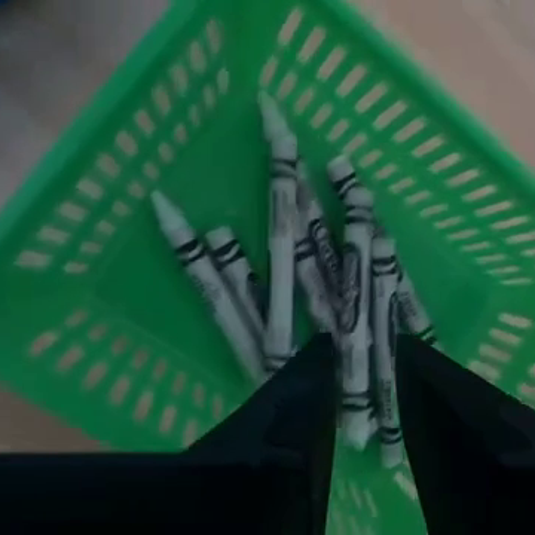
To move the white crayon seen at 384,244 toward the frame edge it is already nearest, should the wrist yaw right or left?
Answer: Left.
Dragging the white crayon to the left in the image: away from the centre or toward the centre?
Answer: Toward the centre.
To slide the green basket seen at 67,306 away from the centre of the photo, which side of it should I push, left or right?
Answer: Right.
